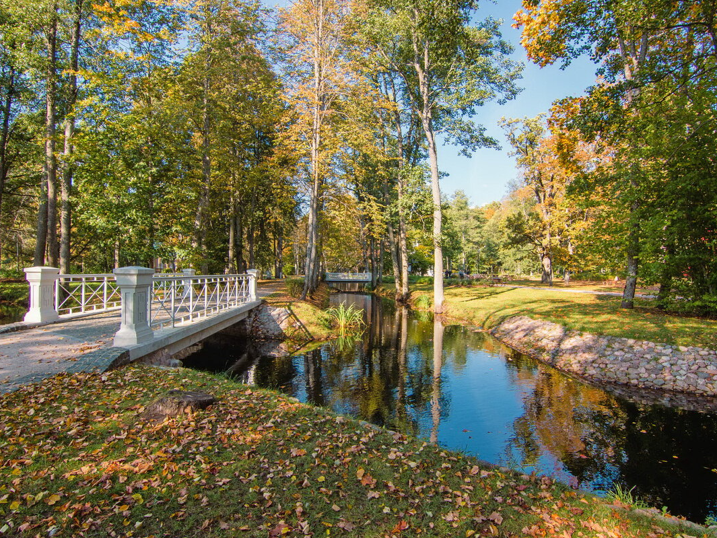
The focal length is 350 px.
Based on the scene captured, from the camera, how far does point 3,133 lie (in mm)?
17938

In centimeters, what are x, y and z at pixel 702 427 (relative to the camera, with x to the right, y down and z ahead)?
(650, 300, 630)

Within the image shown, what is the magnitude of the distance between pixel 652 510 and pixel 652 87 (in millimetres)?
15878

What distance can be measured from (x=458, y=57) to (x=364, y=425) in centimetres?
2042

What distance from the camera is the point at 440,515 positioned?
322 centimetres

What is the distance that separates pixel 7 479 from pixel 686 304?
1624cm

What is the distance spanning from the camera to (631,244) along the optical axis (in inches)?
511

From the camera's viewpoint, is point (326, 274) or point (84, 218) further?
point (326, 274)

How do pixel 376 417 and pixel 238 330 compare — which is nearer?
pixel 376 417

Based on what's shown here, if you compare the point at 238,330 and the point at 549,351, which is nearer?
the point at 549,351

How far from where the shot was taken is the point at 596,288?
2460cm

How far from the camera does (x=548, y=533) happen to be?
2.97 m

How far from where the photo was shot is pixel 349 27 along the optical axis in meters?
18.1

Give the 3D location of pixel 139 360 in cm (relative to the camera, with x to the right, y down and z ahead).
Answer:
(-432, 182, 717)

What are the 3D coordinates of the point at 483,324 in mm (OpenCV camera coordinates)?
(6034, 2660, 16611)

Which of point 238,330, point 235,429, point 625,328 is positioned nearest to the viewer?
point 235,429

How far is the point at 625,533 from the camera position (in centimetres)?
299

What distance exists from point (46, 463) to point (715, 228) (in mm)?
16318

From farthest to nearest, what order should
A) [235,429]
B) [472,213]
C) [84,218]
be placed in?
[472,213] → [84,218] → [235,429]

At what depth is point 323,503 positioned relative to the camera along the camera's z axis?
3.32 meters

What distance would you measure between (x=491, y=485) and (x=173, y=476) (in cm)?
332

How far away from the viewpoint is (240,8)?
59.3 feet

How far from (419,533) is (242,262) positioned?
26.6m
